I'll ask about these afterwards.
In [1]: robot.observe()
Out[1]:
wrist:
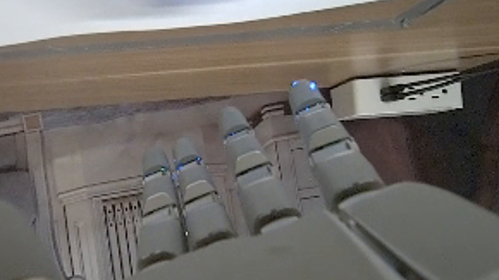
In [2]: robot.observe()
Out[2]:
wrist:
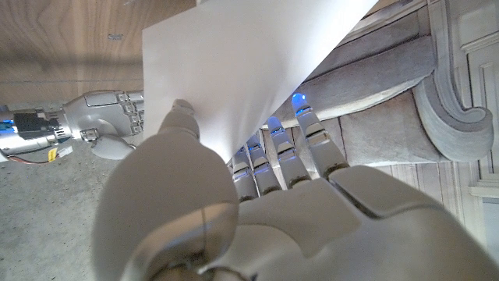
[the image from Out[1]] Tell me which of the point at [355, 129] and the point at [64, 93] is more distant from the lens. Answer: The point at [355, 129].
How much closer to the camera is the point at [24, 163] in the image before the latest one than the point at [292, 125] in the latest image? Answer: 14.2 centimetres.
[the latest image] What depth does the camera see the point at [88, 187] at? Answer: 64.6 centimetres.
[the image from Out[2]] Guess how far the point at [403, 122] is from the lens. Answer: 43.2 centimetres.
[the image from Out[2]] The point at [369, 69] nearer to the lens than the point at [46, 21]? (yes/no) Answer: No.
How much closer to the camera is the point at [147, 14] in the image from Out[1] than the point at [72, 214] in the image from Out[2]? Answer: 38.8 centimetres.
